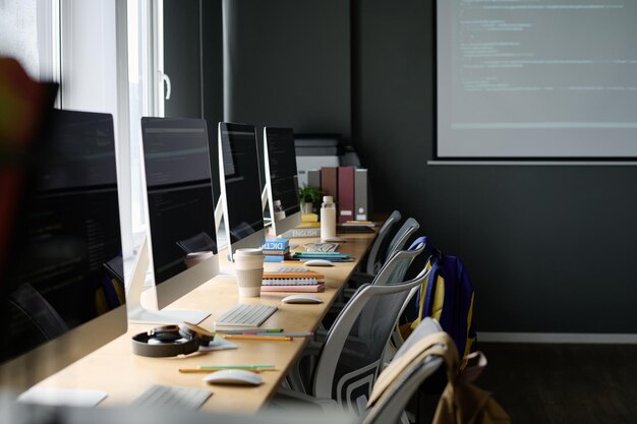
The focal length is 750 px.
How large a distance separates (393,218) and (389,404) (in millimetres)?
3072

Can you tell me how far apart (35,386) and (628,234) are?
5191 mm

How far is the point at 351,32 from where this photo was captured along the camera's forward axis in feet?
16.7

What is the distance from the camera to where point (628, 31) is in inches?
193

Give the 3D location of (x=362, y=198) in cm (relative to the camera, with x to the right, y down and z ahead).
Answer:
(28, -8, 465)

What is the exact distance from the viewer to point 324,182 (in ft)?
15.1

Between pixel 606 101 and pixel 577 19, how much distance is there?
1.87ft

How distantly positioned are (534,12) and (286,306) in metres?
3.49

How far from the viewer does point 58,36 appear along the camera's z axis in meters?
2.98

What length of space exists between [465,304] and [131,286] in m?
1.48

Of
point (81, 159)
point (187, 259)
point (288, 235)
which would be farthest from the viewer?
point (288, 235)

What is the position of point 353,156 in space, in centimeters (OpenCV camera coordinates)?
(23, -37, 490)

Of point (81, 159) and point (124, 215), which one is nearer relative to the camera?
point (81, 159)

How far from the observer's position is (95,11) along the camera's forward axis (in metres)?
3.21

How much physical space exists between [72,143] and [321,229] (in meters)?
2.79

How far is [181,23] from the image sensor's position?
14.4ft

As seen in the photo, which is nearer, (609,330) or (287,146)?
(287,146)

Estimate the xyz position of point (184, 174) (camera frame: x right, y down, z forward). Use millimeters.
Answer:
(-351, -99, 1962)

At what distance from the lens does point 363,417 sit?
4.26 ft

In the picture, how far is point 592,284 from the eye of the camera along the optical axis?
5012mm

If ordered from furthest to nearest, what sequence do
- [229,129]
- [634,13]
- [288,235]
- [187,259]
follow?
[634,13]
[288,235]
[229,129]
[187,259]

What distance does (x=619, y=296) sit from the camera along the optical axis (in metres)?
5.01

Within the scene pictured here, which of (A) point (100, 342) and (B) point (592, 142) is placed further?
(B) point (592, 142)
